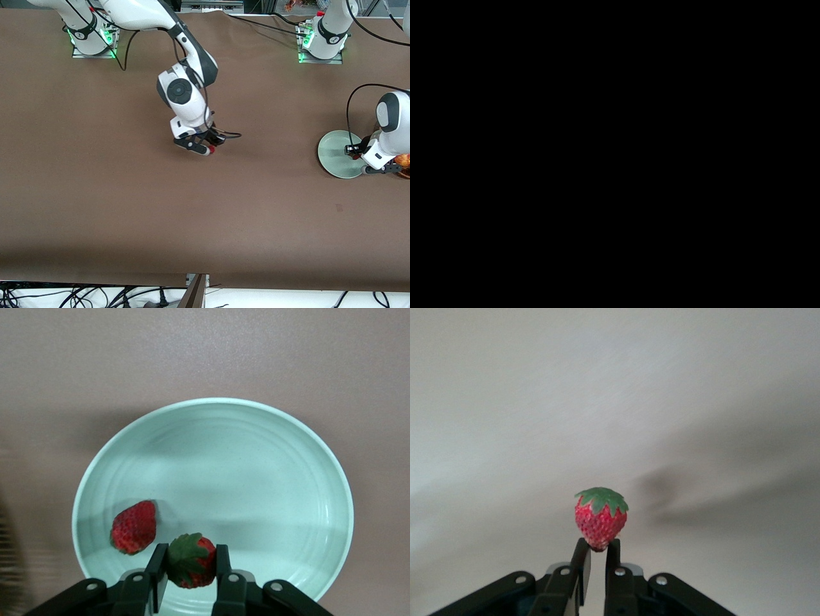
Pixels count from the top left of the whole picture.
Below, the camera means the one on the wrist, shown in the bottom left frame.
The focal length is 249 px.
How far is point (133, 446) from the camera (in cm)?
16.4
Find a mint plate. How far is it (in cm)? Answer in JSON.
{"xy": [282, 475], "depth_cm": 18.4}
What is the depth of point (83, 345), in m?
0.159
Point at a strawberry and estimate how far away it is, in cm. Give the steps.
Position in the image: (190, 561)
Opposite edges: (191, 534), (191, 587)
Apparent size = 587 - 534 = 53 px
Actual size ~ 2.9 cm
Distance = focal length * actual size / apparent size = 249 * 2.9 / 53 = 13.6 cm
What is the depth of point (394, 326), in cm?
16.2
